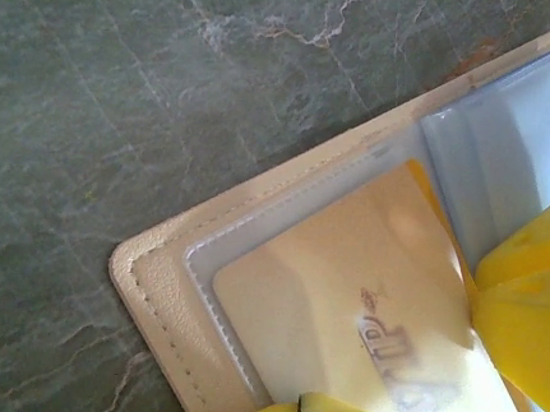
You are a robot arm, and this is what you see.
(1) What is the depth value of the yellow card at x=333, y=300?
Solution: roughly 101 millimeters
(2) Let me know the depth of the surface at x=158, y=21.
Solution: roughly 93 millimeters
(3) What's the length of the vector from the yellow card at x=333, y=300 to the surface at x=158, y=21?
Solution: roughly 62 millimeters
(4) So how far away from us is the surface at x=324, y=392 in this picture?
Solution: roughly 98 millimeters
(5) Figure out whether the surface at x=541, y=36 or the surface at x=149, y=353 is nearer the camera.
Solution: the surface at x=149, y=353
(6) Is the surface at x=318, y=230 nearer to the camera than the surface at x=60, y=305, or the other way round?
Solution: the surface at x=60, y=305
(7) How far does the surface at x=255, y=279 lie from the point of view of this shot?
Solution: roughly 94 millimeters
